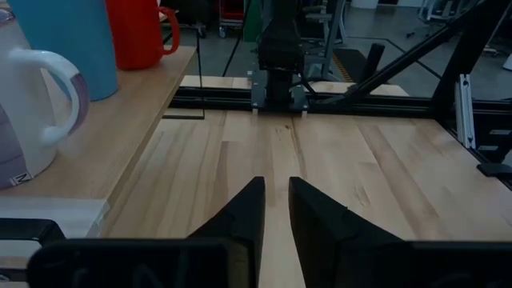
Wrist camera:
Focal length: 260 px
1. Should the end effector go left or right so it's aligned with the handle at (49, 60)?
left
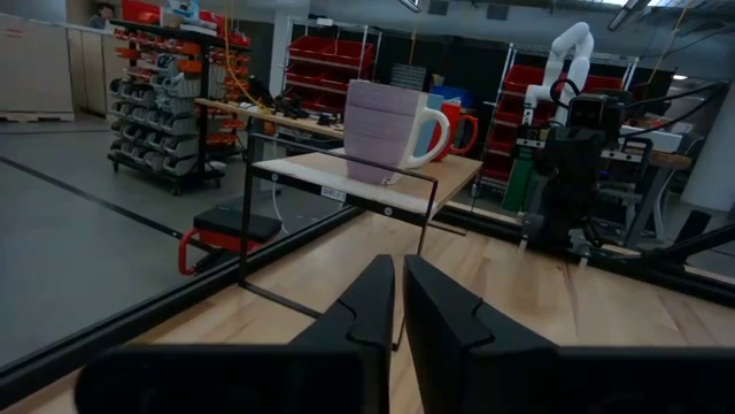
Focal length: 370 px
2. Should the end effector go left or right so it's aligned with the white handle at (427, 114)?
right
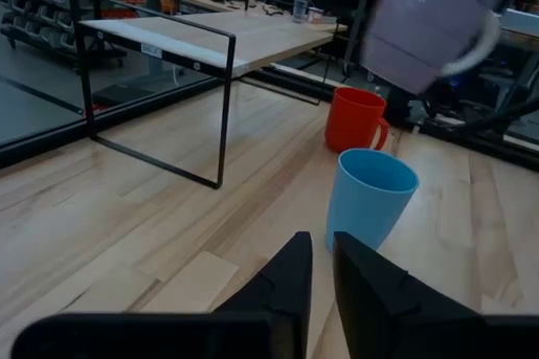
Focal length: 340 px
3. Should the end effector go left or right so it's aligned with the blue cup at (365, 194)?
right
